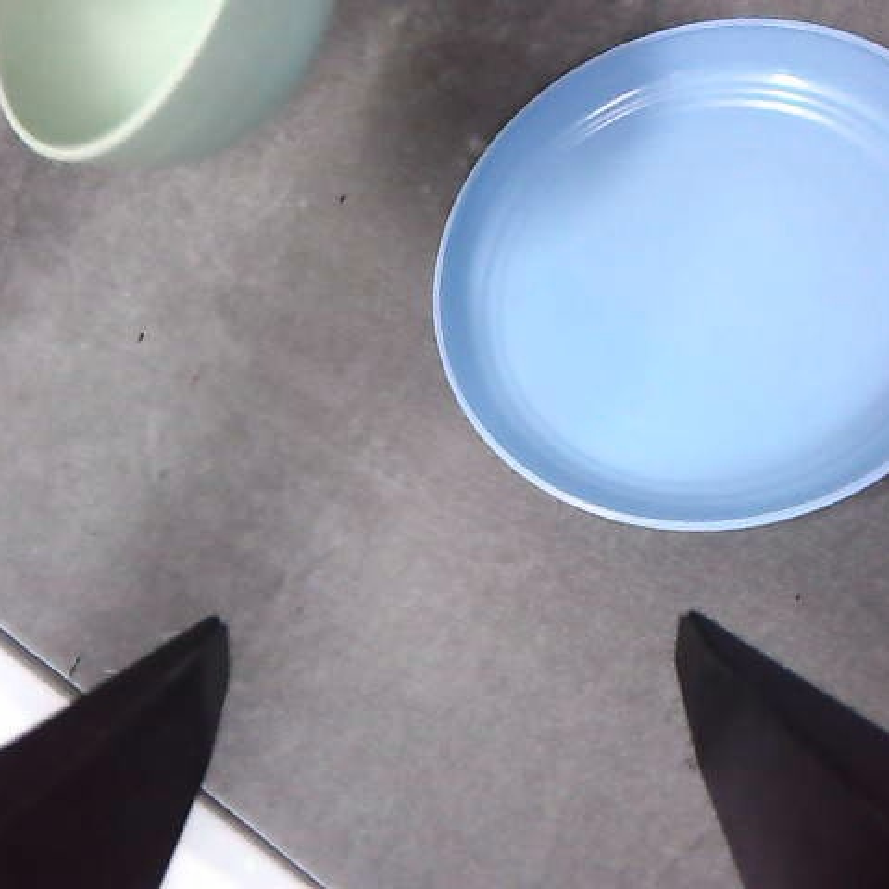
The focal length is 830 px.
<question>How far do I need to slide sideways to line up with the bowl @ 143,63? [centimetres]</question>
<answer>Best guess: 11.1 cm left.</answer>
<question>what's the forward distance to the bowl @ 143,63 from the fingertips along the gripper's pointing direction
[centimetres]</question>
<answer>Around 22.5 cm to go.</answer>
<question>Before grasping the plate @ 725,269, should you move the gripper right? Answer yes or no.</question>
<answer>Yes</answer>
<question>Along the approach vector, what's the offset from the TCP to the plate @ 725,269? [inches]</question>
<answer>Around 8.7 in to go.</answer>
